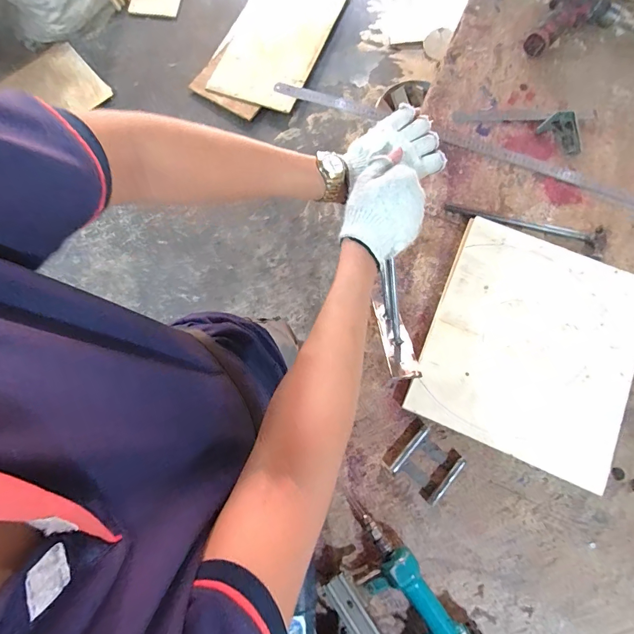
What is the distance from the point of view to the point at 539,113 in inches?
29.75

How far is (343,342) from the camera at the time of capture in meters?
0.35

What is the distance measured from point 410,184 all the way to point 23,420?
0.39 meters

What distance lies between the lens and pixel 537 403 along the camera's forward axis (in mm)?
623

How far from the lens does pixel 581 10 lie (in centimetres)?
76.9

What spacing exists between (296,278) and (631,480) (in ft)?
3.68

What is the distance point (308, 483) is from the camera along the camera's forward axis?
0.29m

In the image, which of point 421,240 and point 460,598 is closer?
point 460,598

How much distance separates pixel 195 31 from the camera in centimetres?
172.2

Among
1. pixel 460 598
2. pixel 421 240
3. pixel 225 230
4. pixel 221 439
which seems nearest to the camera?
pixel 221 439

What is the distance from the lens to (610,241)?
0.70m

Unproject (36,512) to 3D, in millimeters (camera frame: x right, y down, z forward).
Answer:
(-120, 84, 159)

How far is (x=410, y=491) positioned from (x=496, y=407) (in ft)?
0.66

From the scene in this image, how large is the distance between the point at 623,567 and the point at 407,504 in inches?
13.32

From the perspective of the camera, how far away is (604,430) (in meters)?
0.60

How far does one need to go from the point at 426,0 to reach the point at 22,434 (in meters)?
2.05

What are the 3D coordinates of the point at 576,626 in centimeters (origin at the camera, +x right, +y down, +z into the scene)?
(38.7, 46.2, 55.5)

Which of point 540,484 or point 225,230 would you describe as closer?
point 540,484

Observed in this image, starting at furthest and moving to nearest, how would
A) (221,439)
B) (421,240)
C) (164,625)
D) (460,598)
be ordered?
(421,240)
(460,598)
(221,439)
(164,625)

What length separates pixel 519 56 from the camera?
783mm

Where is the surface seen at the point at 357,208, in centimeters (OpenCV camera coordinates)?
(4.5, -12.2, 41.9)

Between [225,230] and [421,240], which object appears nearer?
[421,240]

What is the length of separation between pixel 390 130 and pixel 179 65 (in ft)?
5.63
